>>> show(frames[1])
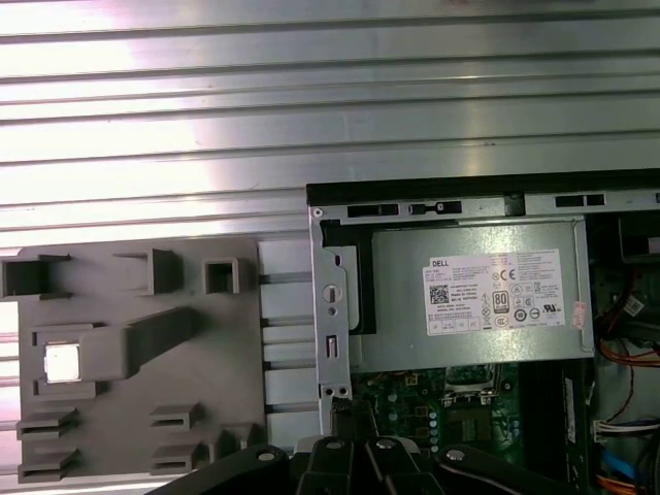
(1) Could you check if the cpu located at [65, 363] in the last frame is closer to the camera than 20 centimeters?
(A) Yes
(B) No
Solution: B
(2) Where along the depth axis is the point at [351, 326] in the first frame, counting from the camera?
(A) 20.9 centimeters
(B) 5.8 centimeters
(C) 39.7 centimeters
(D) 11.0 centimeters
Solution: A
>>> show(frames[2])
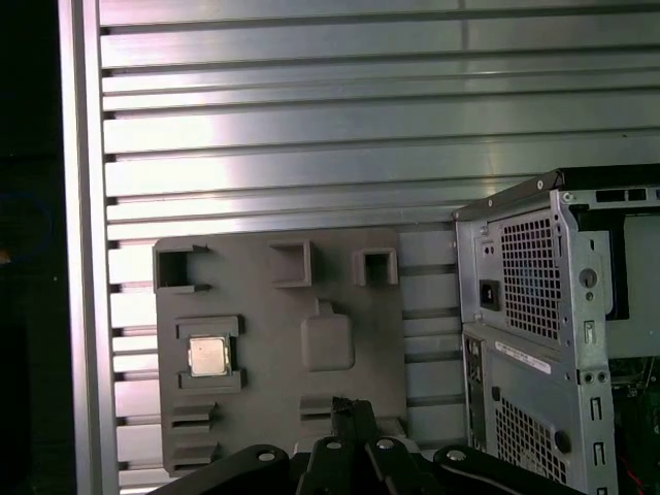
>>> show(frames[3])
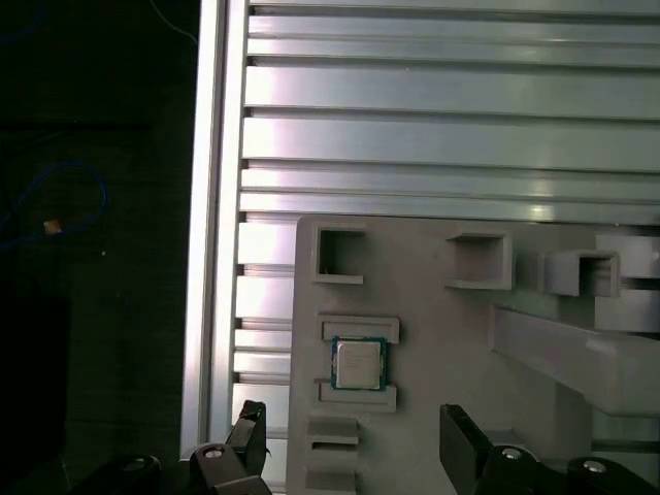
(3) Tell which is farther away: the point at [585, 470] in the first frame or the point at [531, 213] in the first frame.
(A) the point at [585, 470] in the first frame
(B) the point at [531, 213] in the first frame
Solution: A
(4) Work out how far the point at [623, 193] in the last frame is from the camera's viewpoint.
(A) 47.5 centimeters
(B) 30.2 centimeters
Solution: B
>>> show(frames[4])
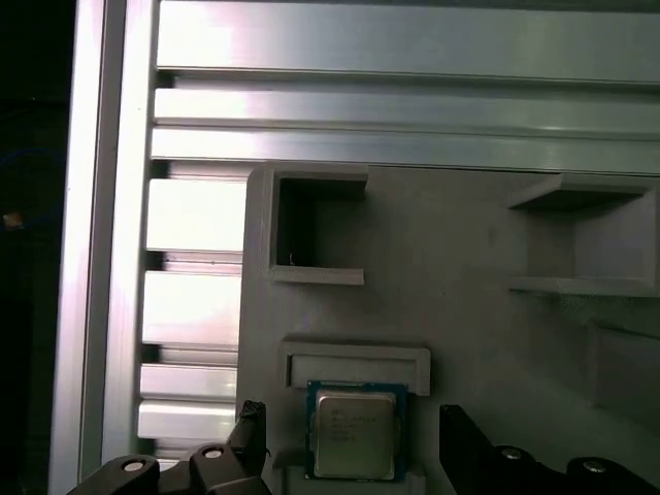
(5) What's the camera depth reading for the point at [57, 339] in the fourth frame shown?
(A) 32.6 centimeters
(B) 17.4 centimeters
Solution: B
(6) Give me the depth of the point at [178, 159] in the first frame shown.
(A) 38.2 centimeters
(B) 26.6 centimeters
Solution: A
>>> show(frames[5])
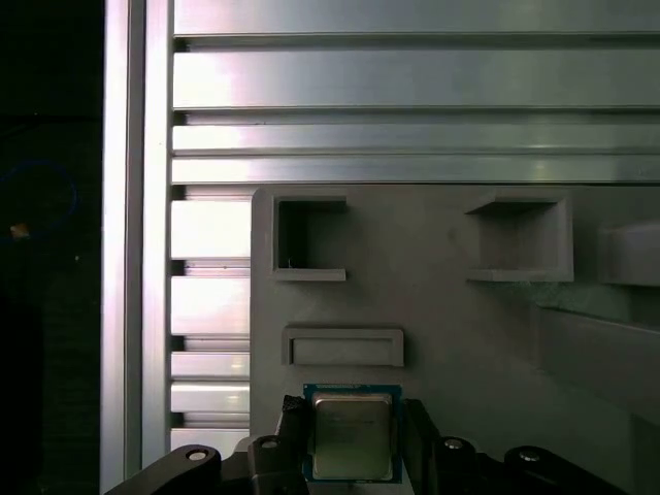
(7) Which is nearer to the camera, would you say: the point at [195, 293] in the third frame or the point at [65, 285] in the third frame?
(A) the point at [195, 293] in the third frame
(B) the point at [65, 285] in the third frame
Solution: A
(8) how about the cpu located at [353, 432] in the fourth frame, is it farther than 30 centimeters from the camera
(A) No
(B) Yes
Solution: A
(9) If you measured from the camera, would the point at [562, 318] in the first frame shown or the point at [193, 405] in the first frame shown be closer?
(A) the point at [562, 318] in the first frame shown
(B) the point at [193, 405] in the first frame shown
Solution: A
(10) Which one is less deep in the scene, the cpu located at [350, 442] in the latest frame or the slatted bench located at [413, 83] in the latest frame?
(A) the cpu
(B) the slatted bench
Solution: A
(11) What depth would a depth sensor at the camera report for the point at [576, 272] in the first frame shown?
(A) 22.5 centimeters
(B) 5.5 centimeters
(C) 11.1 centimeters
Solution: A
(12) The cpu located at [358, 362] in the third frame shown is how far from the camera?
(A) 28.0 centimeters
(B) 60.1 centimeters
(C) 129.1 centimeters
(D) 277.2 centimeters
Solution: A
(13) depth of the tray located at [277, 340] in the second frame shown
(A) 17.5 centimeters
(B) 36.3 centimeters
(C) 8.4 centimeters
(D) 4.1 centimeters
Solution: B
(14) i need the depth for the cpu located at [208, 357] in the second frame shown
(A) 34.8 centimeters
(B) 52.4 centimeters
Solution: A
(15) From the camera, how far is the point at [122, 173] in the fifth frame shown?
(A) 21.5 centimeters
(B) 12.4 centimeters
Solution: A
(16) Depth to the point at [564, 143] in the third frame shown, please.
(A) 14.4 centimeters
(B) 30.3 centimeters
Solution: B
